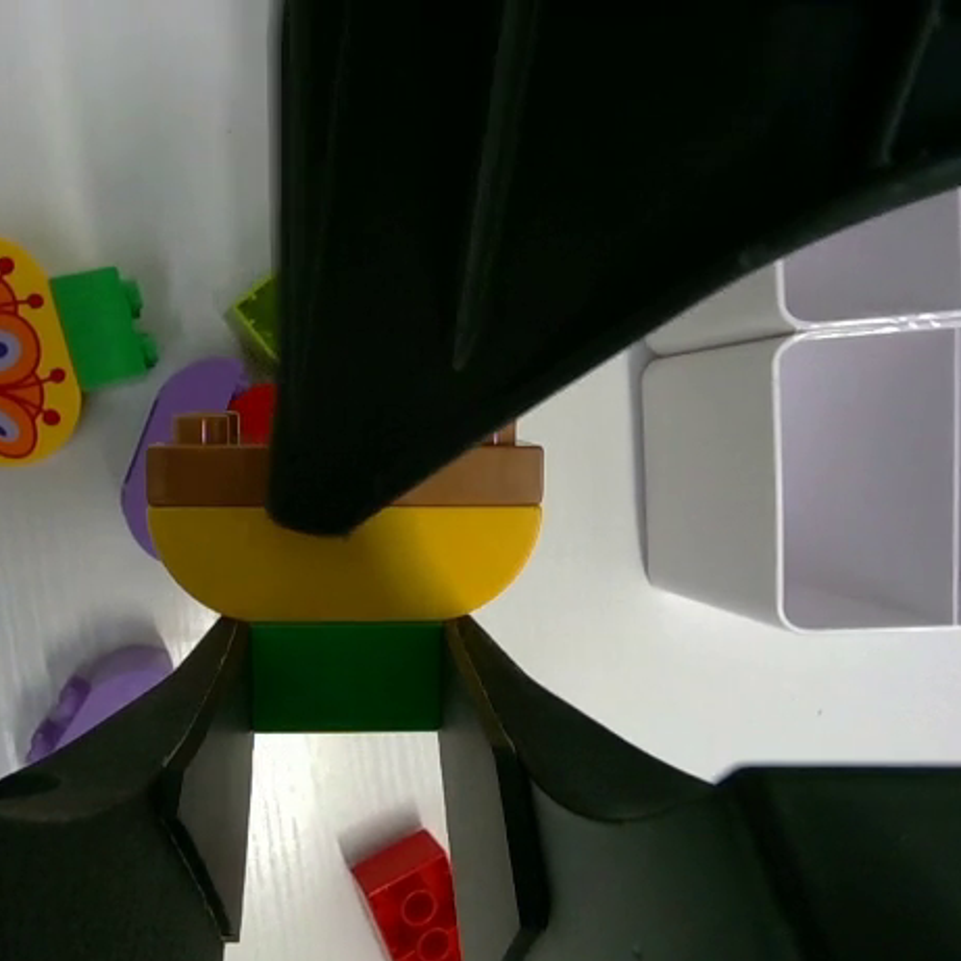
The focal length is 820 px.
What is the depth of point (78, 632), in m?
0.262
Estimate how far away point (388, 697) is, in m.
0.136
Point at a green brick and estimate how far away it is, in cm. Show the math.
Position in the image: (322, 676)
Edges: (348, 624), (348, 730)
Size in pixels = 730 - 624 = 106 px
True size: about 1.8 cm
Depth = focal length * true size / size in pixels = 820 * 1.8 / 106 = 13.9 cm
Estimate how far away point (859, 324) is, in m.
0.243
